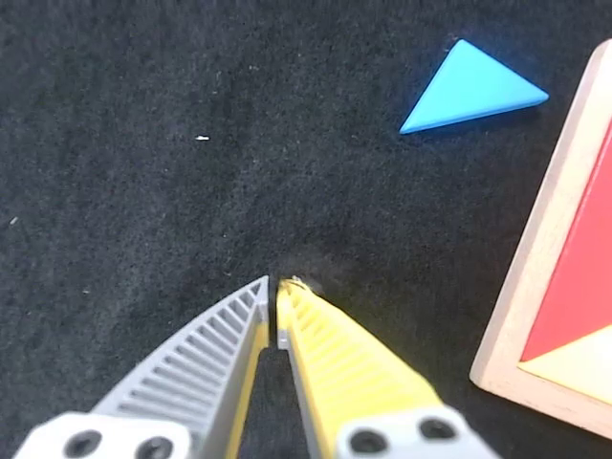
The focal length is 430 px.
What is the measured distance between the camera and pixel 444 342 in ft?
0.47

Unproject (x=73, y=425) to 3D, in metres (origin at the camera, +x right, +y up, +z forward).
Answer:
(-0.038, -0.034, 0.074)

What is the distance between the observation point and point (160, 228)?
0.15m

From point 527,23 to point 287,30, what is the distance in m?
0.08

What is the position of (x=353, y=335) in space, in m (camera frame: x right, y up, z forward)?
(0.014, -0.027, 0.104)

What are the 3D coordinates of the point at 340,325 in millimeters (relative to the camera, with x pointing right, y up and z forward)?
(11, -25, 109)

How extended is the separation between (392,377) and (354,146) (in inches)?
3.20

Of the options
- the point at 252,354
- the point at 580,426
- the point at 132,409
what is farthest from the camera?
the point at 580,426

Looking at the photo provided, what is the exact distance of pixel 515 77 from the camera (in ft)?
0.46

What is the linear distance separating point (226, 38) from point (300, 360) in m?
0.11

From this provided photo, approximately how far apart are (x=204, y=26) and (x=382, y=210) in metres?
0.09

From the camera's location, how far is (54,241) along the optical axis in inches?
5.75

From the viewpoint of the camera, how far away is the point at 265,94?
147mm

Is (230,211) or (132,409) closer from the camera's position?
(132,409)

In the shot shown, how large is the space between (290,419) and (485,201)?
0.318ft

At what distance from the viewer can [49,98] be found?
14.8 cm

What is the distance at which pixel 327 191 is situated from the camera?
14.6cm

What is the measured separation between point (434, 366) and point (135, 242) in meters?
0.11

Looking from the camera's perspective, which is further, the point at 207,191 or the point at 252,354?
the point at 207,191

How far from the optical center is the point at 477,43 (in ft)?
0.48

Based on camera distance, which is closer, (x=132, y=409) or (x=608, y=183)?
(x=132, y=409)

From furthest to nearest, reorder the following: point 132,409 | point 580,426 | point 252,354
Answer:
point 580,426 > point 252,354 > point 132,409

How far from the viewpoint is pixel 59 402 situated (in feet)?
0.47
